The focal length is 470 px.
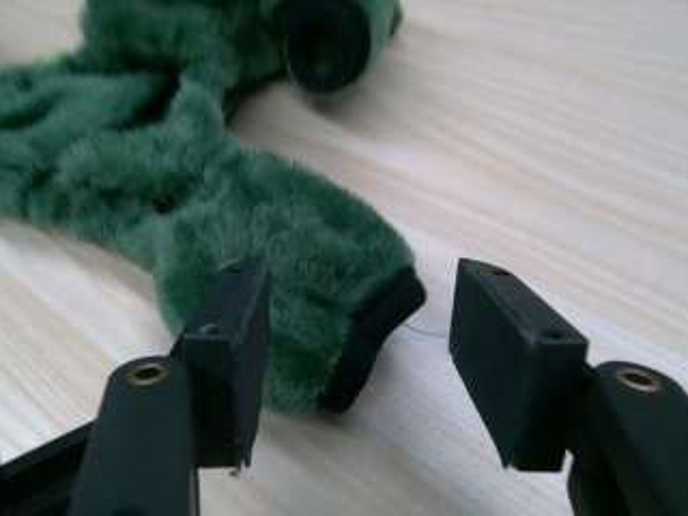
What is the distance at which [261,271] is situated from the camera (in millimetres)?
91

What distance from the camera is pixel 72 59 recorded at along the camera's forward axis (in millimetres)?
177

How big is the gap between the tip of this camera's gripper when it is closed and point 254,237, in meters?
0.033

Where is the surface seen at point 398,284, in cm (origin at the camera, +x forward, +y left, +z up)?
(11.9, -1.4, -0.7)

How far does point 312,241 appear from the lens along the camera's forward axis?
0.416 ft

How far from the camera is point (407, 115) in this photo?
208 millimetres

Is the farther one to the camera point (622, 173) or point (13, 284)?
point (622, 173)

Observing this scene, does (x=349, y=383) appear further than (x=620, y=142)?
No

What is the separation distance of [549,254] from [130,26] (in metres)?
0.175

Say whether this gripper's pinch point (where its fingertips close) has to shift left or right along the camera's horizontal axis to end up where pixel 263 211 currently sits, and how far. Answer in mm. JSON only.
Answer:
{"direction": "left", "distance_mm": 26}

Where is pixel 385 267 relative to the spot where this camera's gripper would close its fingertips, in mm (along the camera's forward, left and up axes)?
(9, -9, 4)

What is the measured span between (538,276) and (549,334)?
101 mm

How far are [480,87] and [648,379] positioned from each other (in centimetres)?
17.9

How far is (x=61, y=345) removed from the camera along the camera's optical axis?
148 mm

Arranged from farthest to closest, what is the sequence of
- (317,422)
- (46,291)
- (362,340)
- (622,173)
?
1. (622,173)
2. (46,291)
3. (317,422)
4. (362,340)

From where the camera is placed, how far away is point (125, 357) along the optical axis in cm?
14.7

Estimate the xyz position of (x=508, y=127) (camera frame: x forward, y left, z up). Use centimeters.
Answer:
(20.4, -7.0, 5.6)

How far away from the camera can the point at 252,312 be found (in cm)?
7.8

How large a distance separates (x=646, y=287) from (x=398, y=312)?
0.099 m

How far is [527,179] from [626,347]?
72mm

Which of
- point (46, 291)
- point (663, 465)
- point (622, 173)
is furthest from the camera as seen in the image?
point (622, 173)

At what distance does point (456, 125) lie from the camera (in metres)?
0.205

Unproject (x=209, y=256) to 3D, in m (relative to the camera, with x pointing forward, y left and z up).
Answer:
(0.127, 0.037, 0.000)

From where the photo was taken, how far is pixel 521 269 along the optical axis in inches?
6.57

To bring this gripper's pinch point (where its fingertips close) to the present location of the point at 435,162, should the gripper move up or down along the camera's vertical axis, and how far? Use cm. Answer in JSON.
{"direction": "up", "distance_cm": 4.6}

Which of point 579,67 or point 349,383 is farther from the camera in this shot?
point 579,67

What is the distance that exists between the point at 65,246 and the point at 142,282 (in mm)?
37
